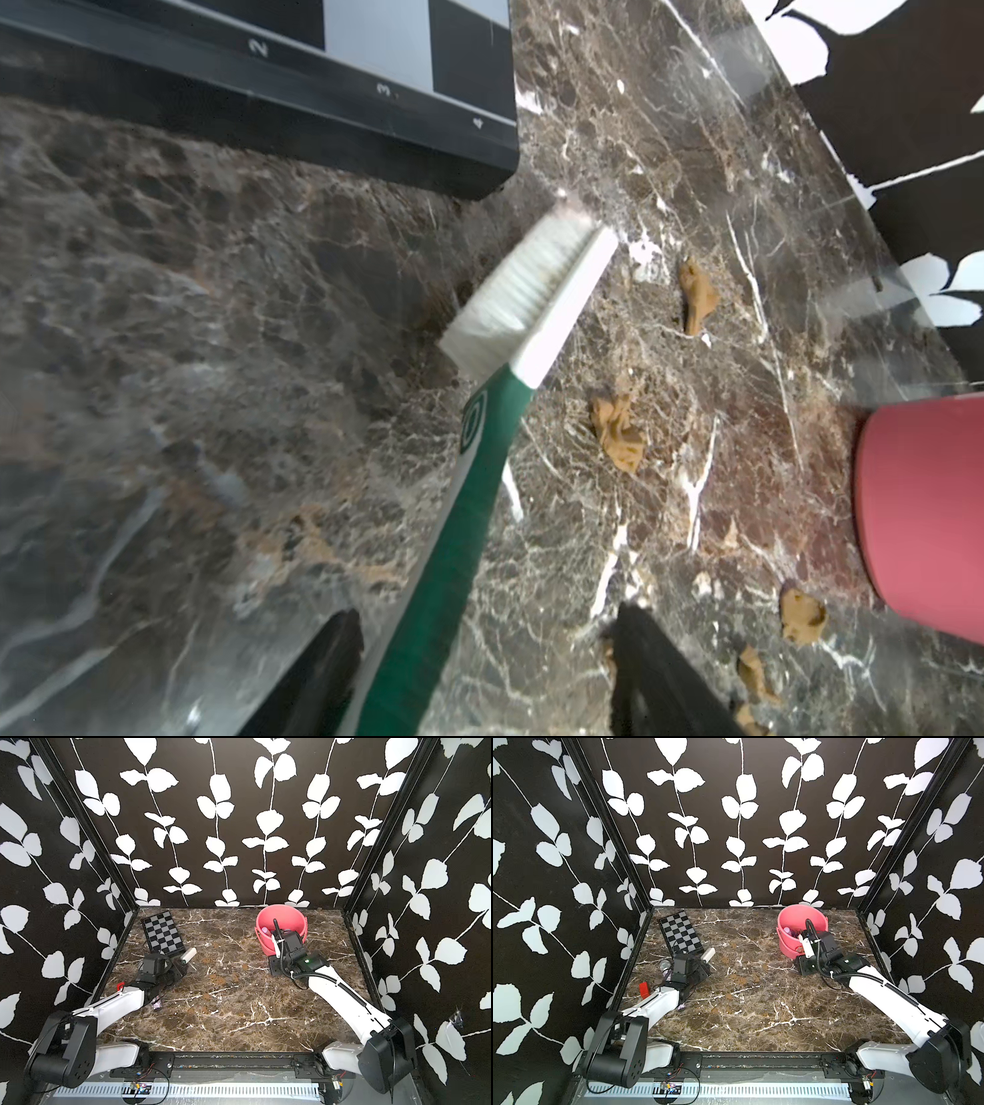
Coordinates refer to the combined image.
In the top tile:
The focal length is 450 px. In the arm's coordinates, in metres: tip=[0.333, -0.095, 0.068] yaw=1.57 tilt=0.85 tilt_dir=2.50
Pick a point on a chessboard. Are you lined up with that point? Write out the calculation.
Chessboard: at (198, 76)
Spot straight below the gripper: (383, 574)
Error right in the image ~ -0.060 m
Error up in the image ~ 0.114 m
Image right, in the arm's axes = (cos(yaw), sin(yaw)) = (cos(1.57), sin(1.57)) = (0.001, 1.000)
Image up, in the arm's axes = (-sin(yaw), cos(yaw)) = (-1.000, 0.001)
Move = error right * image right + error up * image up = -0.060 * (0.001, 1.000) + 0.114 * (-1.000, 0.001) = (-0.114, -0.060) m
Goal = tip + move = (0.333, -0.095) + (-0.114, -0.060) = (0.219, -0.155) m
Length of the move = sqrt((-0.114)**2 + (-0.060)**2) = 0.129 m
Lined up (within 0.02 m)? 0.129 >= 0.02, so no
